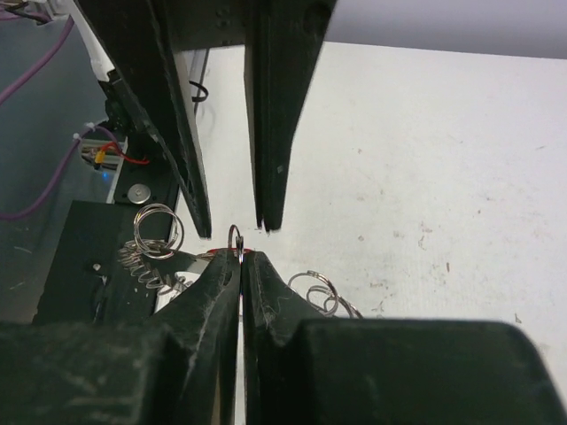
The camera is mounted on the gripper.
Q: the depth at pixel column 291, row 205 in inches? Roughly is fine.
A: Roughly 20 inches.
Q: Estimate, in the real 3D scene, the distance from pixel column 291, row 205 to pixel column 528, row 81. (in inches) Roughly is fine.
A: roughly 18 inches
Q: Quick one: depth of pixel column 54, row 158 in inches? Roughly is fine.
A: Maybe 20 inches.
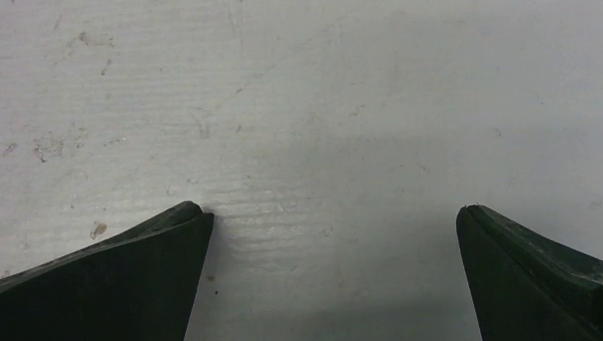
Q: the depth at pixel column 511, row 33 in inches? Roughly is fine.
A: Roughly 7 inches.
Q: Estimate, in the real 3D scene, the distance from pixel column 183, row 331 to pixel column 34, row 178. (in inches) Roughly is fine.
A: roughly 3 inches
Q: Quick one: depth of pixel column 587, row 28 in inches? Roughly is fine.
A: Maybe 7 inches.
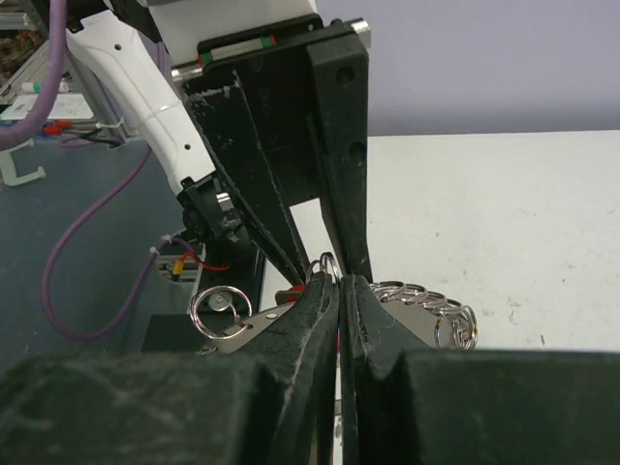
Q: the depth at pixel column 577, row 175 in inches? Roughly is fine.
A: Roughly 25 inches.
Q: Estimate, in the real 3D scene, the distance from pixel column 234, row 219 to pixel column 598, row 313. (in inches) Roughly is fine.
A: roughly 18 inches
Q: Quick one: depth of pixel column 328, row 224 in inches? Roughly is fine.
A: Maybe 8 inches.
